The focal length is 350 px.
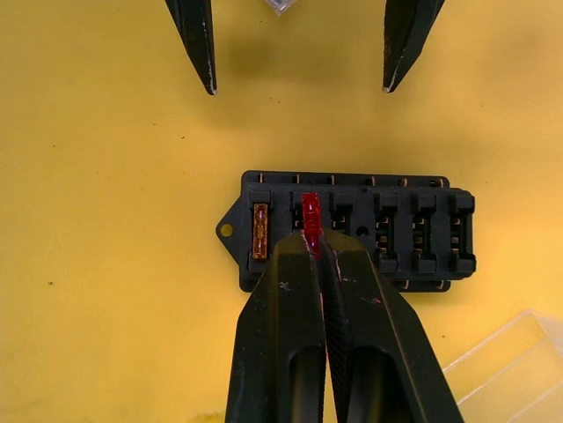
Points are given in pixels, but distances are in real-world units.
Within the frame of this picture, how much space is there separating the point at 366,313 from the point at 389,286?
0.010m

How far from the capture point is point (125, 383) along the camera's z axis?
13.7cm

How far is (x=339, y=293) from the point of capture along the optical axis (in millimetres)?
67

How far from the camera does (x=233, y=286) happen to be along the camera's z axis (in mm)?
144

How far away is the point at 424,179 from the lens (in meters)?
0.145

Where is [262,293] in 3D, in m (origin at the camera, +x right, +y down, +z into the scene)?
(-0.004, 0.017, 0.070)

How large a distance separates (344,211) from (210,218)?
0.184 feet

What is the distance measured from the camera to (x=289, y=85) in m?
0.153

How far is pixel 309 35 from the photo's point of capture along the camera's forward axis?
155mm

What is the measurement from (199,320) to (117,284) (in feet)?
0.118

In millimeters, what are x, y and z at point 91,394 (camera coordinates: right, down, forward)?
(-75, 73, 136)

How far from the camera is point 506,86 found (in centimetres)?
16.1

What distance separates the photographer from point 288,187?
4.87 inches

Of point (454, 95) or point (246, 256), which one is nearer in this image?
point (246, 256)

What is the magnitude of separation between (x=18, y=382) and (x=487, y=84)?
0.236 m

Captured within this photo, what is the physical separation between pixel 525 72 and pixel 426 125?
0.187ft

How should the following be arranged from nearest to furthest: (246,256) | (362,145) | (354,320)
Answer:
(354,320)
(246,256)
(362,145)

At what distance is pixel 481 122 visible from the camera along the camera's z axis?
159 mm

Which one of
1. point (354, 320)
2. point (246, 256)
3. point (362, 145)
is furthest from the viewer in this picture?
point (362, 145)

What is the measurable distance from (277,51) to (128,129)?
2.85 inches

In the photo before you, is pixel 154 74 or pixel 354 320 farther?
pixel 154 74

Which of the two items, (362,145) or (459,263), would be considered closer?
(459,263)

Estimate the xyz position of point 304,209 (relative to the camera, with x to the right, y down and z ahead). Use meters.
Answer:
(0.007, 0.000, 0.104)
